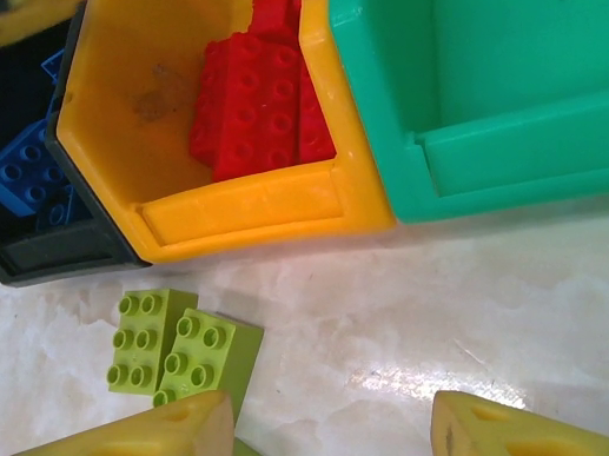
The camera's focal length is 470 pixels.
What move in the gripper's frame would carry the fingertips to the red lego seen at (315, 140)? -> left 0.3 in; up 1.0 in; forward 4.9 in
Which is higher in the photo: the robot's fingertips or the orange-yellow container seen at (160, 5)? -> the orange-yellow container seen at (160, 5)
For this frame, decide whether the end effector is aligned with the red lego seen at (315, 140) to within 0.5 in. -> nope
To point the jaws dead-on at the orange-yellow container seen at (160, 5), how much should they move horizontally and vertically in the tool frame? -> left 3.3 in; up 3.1 in
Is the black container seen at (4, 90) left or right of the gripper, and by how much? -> left 7.6 in
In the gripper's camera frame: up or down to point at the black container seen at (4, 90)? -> up
